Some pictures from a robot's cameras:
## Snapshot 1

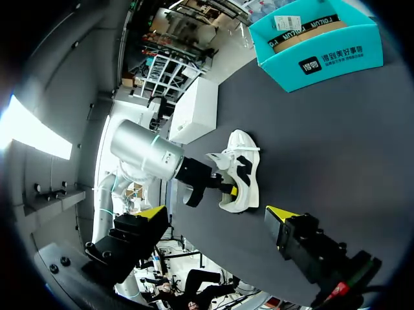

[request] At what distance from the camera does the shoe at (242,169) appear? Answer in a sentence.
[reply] It's roughly 16.0 in from the lens.
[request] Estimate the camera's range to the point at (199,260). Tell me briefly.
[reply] Maybe 77.7 in.
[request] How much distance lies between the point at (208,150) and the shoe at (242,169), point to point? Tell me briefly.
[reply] Just about 13.6 in.
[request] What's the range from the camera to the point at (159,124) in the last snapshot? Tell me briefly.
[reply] Estimated at 139.3 in.
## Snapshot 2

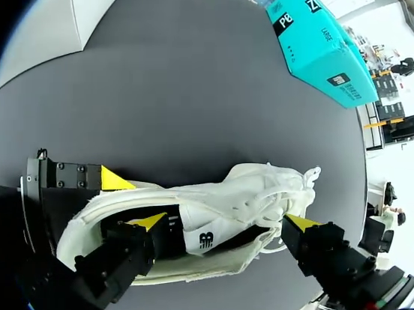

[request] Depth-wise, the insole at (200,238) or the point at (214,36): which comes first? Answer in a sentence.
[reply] The insole at (200,238) sits closer.
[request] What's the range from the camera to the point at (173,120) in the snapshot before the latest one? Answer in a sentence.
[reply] That's 37.1 in.
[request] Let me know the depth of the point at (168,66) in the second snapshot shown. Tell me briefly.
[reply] About 7.6 in.
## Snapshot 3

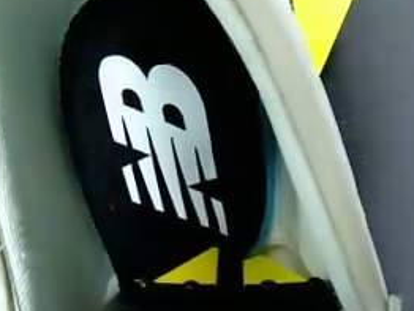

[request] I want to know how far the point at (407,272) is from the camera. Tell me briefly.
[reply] Close to 4.9 in.
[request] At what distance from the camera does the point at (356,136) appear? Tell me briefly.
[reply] Approximately 4.7 in.
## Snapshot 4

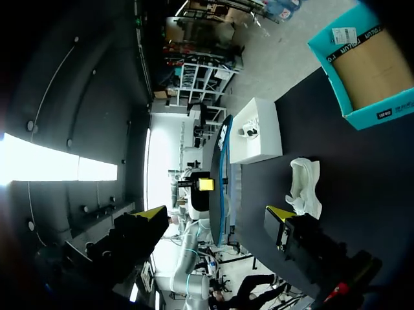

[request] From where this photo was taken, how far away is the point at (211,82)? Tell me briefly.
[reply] 158.2 in.
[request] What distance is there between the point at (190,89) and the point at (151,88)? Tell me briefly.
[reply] Looks like 68.8 in.
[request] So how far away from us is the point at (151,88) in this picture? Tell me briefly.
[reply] Somewhere near 160.5 in.
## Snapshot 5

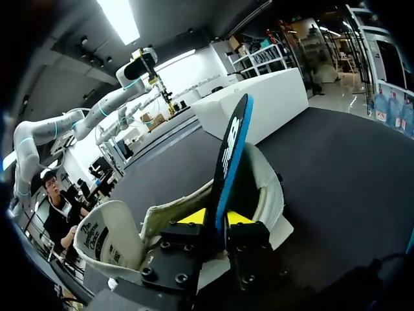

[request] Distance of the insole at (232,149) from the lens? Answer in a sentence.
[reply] It's roughly 4.1 in from the lens.
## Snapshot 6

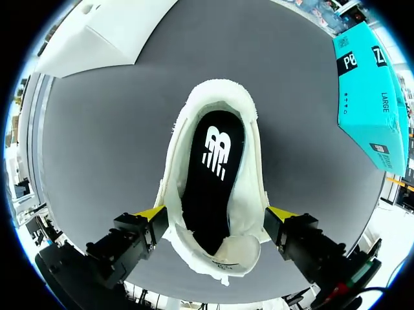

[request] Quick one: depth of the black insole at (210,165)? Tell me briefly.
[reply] Roughly 6.1 in.
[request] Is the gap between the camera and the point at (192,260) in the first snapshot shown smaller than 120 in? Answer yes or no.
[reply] Yes
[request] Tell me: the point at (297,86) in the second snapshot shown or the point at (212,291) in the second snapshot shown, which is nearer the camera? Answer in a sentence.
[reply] Pretty sure it's the point at (212,291) in the second snapshot shown.
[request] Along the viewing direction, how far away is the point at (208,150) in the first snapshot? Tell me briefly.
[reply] 28.4 in, roughly.
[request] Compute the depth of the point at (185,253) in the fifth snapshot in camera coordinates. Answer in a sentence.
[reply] The point at (185,253) in the fifth snapshot sits about 2.6 in away.
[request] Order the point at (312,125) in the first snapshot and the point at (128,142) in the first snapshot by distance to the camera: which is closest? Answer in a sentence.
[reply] The point at (128,142) in the first snapshot is closest.
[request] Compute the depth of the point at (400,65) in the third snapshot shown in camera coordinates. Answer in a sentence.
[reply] It's about 4.3 in away.
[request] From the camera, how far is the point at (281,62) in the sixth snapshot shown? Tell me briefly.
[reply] 6.8 in, roughly.
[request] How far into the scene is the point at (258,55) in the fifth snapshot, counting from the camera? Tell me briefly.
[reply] Estimated at 103.8 in.
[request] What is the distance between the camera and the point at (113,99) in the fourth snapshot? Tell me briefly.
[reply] About 106.4 in from the camera.
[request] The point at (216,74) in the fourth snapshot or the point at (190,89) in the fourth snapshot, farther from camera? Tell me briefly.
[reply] Probably the point at (190,89) in the fourth snapshot.
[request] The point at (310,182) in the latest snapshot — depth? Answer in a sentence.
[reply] Its depth is about 8.3 in.
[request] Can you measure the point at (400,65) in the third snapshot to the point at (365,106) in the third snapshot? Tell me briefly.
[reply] roughly 0.9 in
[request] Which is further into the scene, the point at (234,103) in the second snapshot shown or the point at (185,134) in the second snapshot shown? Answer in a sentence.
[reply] That would be the point at (234,103) in the second snapshot shown.
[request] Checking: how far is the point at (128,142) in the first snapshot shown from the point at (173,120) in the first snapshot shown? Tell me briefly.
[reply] About 29.1 in apart.
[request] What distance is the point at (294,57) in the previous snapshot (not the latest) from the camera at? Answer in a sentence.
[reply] I'd estimate 76.8 in.
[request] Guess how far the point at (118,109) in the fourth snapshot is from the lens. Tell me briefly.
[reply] Approximately 124.9 in.
